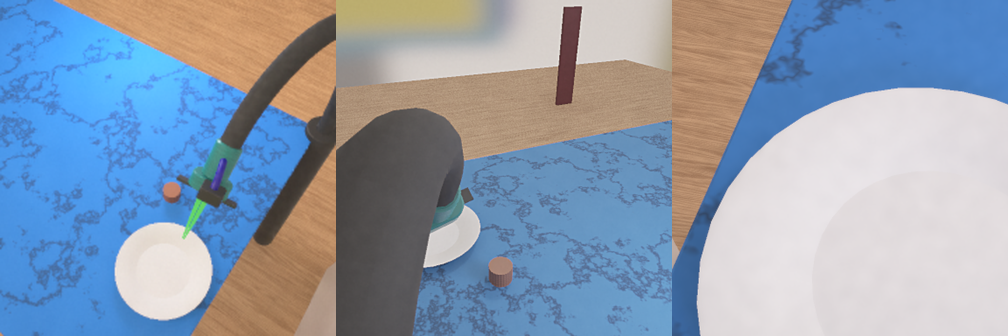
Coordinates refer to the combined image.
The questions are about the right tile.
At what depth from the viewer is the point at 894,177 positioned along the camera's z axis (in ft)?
0.845

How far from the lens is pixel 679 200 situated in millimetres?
1140

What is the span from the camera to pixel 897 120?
26.6cm

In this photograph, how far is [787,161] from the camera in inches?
9.72

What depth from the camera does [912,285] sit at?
224 mm

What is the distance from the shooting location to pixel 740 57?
1.399 metres

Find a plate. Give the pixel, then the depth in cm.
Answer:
[936,265], 23.0 cm

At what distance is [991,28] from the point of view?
13.18 inches

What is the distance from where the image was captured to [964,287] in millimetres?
224
